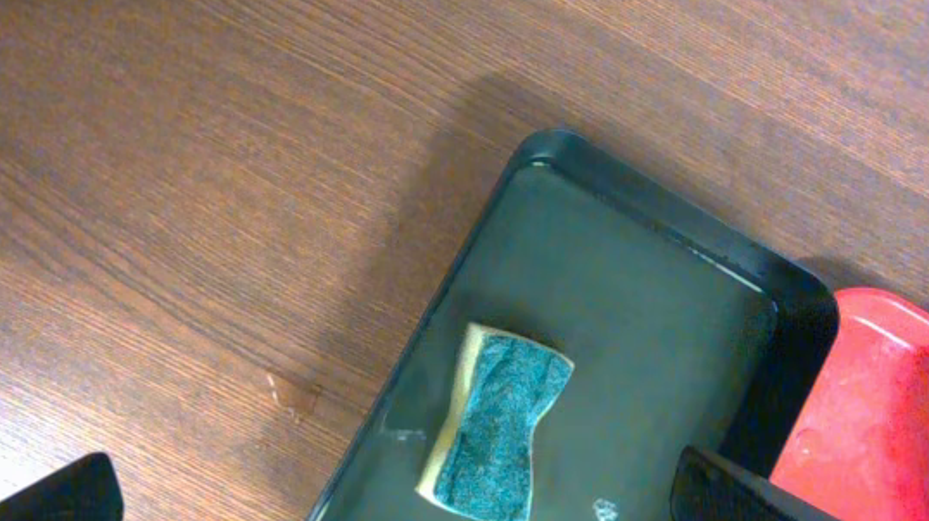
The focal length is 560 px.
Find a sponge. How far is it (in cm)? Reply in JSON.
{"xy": [511, 373], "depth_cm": 27.8}
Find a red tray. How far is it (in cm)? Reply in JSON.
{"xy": [860, 463], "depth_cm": 31.5}
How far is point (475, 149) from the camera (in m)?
0.32
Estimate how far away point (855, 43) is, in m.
0.34
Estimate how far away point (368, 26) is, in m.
0.32
